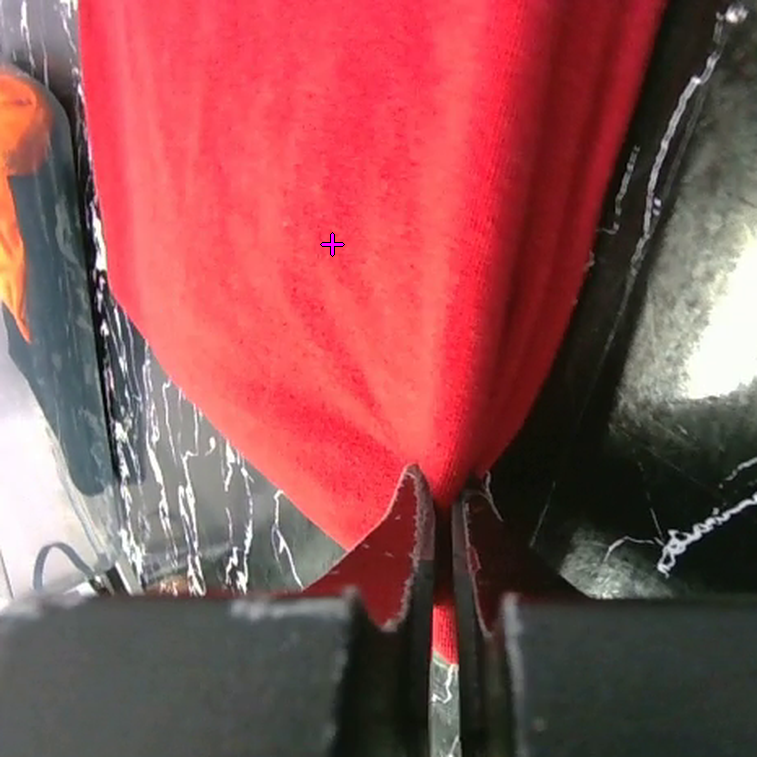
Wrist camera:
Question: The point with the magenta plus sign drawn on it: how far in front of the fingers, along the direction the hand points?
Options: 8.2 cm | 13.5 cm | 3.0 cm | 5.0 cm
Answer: 5.0 cm

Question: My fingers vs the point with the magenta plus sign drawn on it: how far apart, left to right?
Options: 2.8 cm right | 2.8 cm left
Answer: 2.8 cm left

